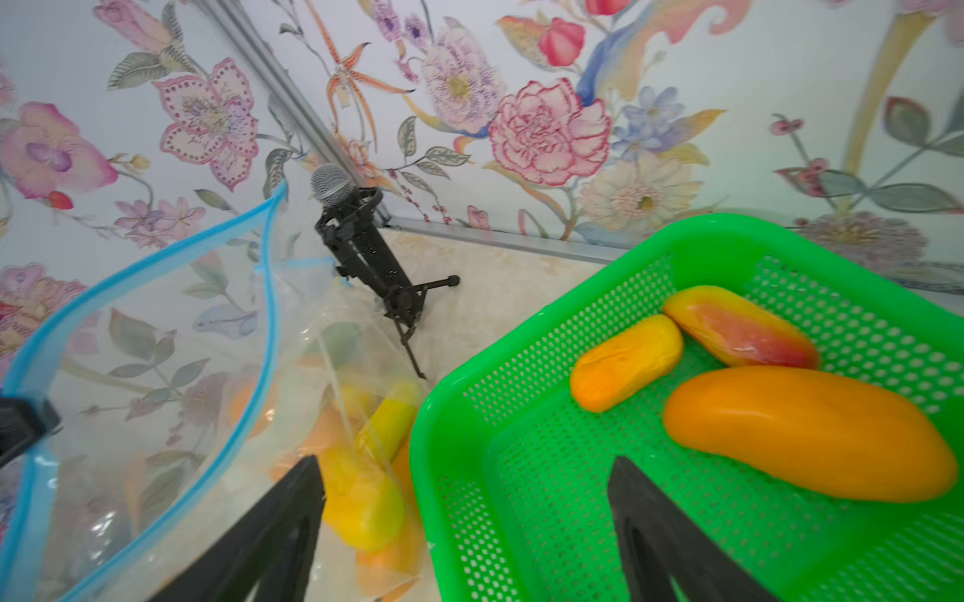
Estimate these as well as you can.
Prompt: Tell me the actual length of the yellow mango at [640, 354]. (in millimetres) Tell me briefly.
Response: 115mm or so.

